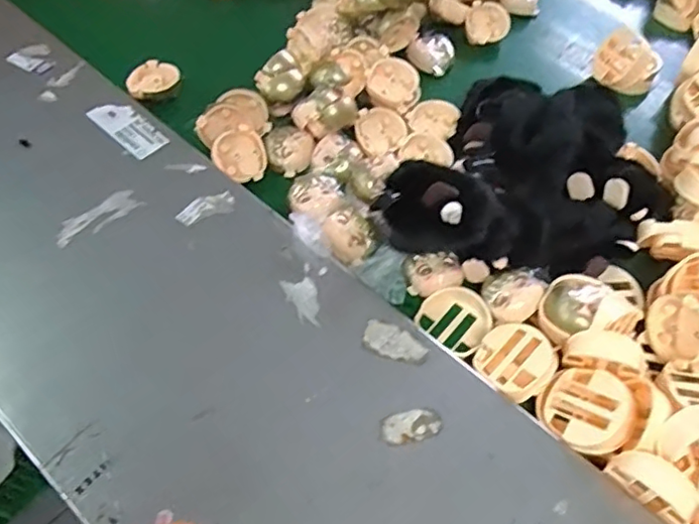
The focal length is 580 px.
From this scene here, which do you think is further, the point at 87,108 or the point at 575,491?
the point at 87,108

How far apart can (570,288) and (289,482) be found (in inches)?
9.51

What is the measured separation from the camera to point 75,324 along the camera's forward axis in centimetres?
43.3

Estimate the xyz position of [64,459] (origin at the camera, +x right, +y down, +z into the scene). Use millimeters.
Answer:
(-181, 125, 376)

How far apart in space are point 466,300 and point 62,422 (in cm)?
30.2

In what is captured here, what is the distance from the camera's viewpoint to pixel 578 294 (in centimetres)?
41.9

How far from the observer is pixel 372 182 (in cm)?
51.0

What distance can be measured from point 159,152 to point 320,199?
146 mm

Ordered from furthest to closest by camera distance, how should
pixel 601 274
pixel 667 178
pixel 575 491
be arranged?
pixel 667 178 → pixel 601 274 → pixel 575 491

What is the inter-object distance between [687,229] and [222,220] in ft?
1.21

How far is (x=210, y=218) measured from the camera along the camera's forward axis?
1.574ft

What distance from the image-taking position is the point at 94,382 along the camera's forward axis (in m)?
0.41

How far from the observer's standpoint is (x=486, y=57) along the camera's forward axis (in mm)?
641

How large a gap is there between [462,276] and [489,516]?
7.17 inches

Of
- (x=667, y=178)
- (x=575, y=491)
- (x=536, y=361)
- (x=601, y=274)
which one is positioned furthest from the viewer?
(x=667, y=178)

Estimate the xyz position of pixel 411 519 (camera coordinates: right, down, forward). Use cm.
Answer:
(3.8, 16.0, 36.1)

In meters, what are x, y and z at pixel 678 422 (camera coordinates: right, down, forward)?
(0.207, 0.101, 0.360)

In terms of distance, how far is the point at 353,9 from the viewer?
0.60 m

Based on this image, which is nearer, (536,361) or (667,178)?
(536,361)

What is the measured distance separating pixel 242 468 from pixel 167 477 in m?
0.05

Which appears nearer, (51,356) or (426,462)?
(426,462)

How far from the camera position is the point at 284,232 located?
0.47 metres

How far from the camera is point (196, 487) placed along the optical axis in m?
0.37
